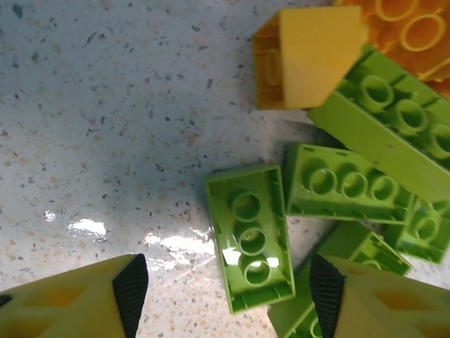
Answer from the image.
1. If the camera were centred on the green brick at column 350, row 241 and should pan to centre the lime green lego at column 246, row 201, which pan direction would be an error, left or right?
right
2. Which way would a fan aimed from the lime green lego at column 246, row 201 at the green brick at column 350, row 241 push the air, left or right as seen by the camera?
right
